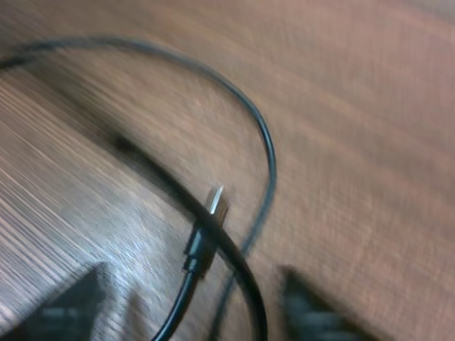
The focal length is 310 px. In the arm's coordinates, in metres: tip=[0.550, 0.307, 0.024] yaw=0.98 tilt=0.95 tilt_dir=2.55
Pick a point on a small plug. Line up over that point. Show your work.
Small plug: pixel (200, 250)
Where the gripper would land: (192, 292)
Offset right in the picture ≈ 0.003 m
Offset up in the picture ≈ 0.017 m
Picture right, in the arm's axes = (cos(yaw), sin(yaw)) = (cos(0.98), sin(0.98)) = (0.557, 0.830)
Picture up, in the arm's axes = (-sin(yaw), cos(yaw)) = (-0.830, 0.557)
Move = offset right × picture right + offset up × picture up = 0.003 × (0.557, 0.830) + 0.017 × (-0.830, 0.557) = (-0.012, 0.012) m
Target = tip + move = (0.550, 0.307) + (-0.012, 0.012) = (0.538, 0.319) m
Length of the move = √((-0.012)² + 0.012²) = 0.017 m
Lined up to begin with (within 0.02 m)? 0.017 < 0.02, so yes
